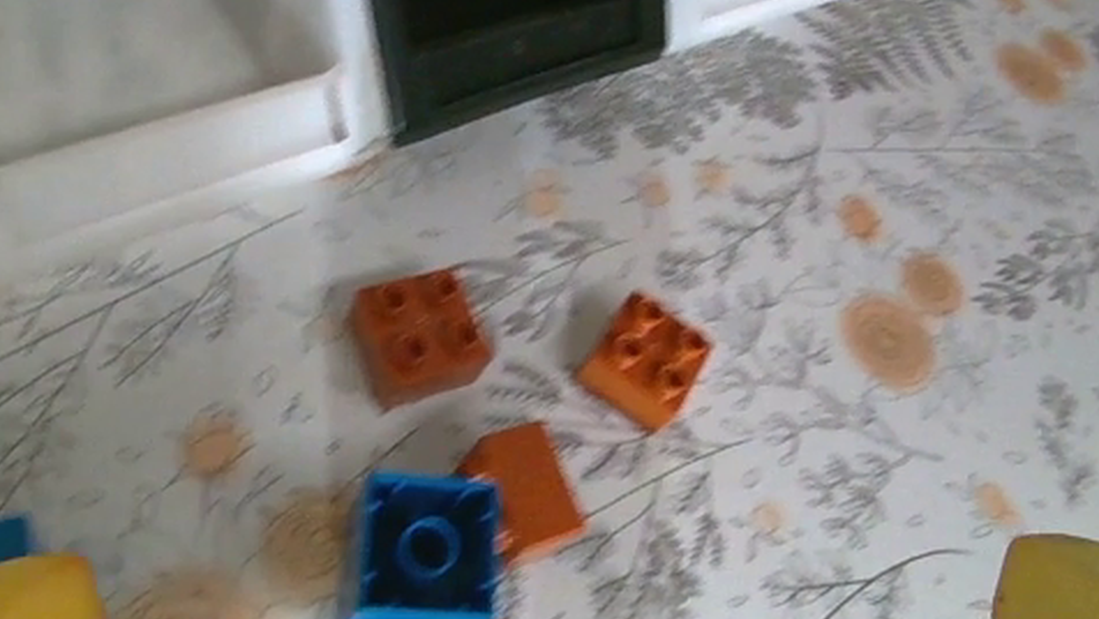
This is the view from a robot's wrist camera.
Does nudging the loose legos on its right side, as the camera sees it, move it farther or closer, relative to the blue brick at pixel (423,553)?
Closer
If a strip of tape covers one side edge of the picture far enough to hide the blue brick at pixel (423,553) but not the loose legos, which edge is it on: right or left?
Left
